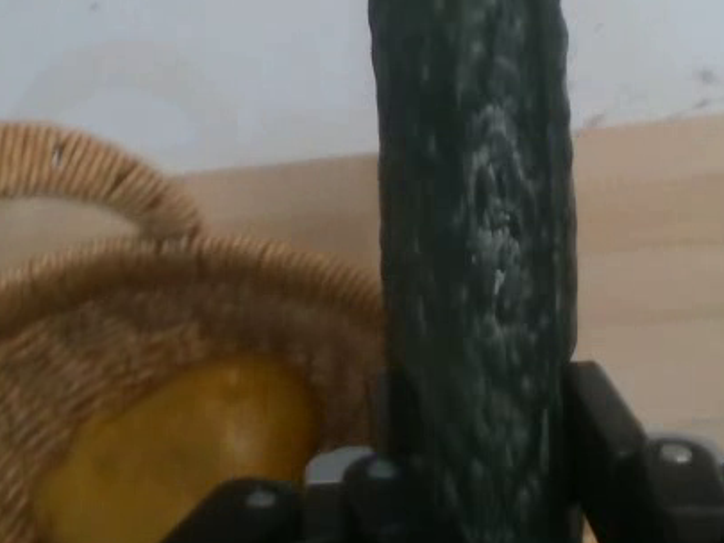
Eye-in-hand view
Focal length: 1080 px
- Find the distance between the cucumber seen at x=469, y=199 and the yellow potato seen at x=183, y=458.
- 17.1 cm.
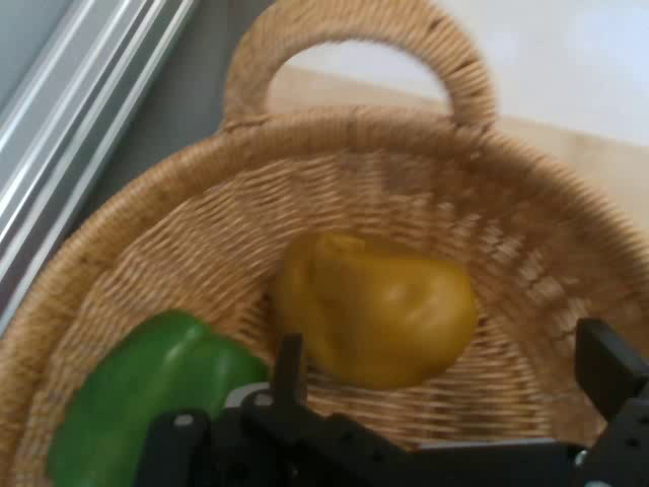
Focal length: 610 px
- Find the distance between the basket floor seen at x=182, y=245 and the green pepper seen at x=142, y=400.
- 7.4 cm.
